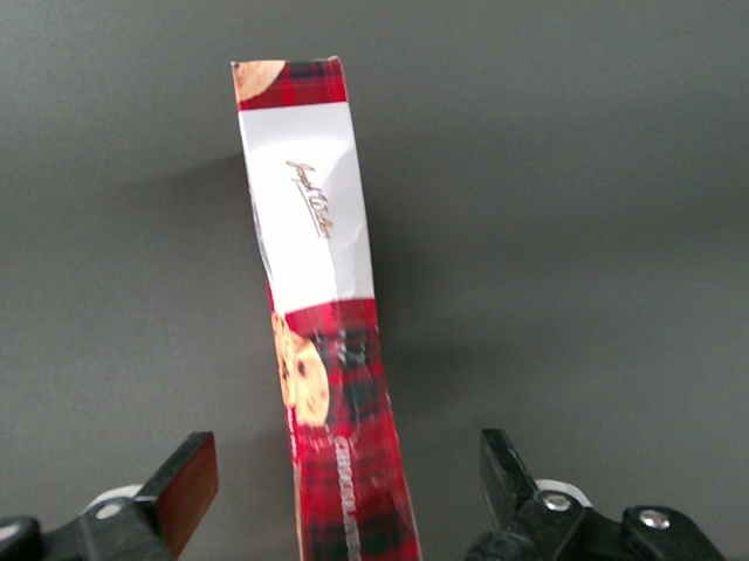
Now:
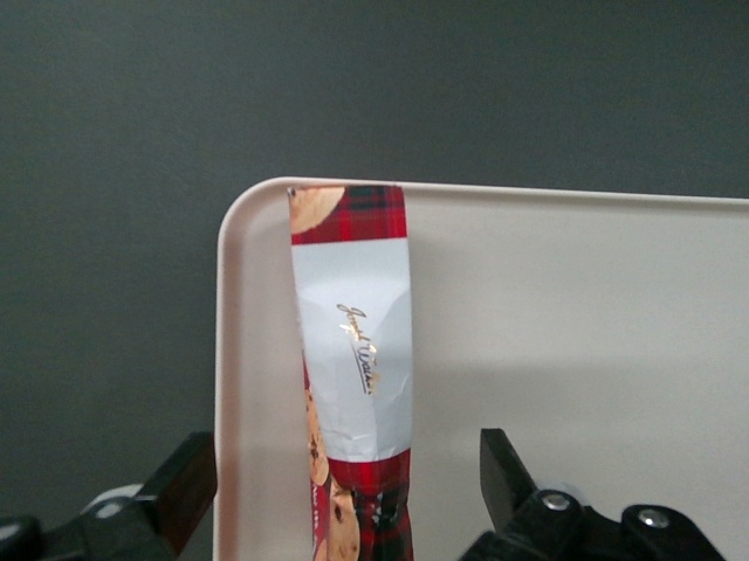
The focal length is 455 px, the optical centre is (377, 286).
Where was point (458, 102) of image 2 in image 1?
out of view
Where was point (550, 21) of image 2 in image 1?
[413, 471]
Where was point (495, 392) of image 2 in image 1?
out of view
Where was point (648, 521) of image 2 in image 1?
on the gripper
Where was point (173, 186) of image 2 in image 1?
out of view
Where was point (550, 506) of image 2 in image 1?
on the gripper
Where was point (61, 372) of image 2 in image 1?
out of view
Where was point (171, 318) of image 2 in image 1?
out of view
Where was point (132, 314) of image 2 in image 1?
out of view
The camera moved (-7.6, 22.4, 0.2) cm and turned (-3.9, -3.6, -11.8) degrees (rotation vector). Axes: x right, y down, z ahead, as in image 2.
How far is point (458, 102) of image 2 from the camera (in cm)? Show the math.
Match in image 1: out of view, so can't triangulate
Depth by eye ≈ 23.2 cm
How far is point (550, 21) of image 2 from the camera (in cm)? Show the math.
Match in image 1: (413, 471)
Lens distortion: small
With the camera's turn undone = (413, 471) rotated by (3.9, 3.6, 11.8) degrees = (406, 443)
Parallax in y = 443 - 21 = 422 px
Pixels from centre = 443 - 286 = 157 px
Depth = (focal length · move down - pixels from centre · move ahead) / parallax = (455 · 22.4 - 157 · 0.2) / 422 = (10192 - 31.4) / 422 = 10160.6 / 422 = 24.1 cm
